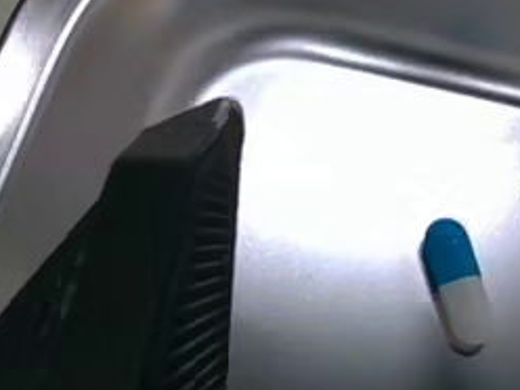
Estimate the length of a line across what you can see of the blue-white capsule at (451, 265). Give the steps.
Real size ≈ 2.1 cm
Edge pixels: (436, 220), (478, 348)
Size in the image = √((478 - 436)² + (348 - 220)²) = 135 px
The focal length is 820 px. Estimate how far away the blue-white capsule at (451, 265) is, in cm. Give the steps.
Distance from the camera = focal length · real size / size in the image = 820 · 2.1 / 135 = 12.8 cm
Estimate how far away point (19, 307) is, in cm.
6.7
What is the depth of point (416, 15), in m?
0.147
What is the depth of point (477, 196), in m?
0.142
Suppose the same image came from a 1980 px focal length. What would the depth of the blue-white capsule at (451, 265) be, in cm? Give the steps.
Distance from the camera = focal length · real size / size in the image = 1980 · 2.1 / 135 = 30.8 cm
